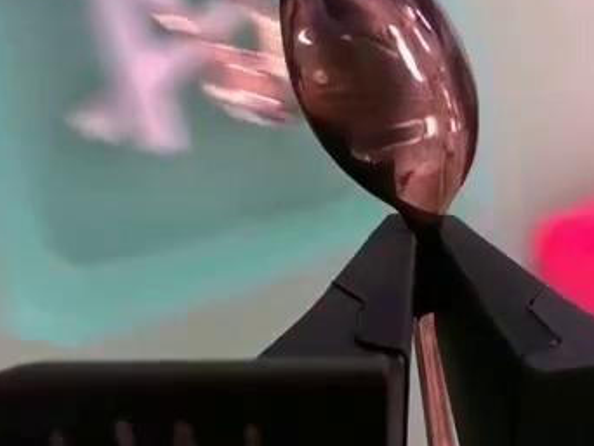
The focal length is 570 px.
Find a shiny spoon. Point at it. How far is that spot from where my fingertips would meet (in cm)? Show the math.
Where the fingertips would meet: pixel (433, 248), depth ≈ 10.9 cm
Shiny spoon: pixel (376, 58), depth ≈ 9.8 cm
Ahead = object depth − fingertip depth = 9.8 − 10.9 = -1.1 cm
Right of the fingertips ≈ -1.1 cm
Down from the fingertips ≈ -3.5 cm
Straight-line distance = √(ahead² + right² + down²) = √((-1.1)² + (-1.1)² + (-3.5)²) = 3.8 cm
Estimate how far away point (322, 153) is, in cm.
27.9
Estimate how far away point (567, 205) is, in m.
0.35
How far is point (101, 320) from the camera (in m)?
0.24
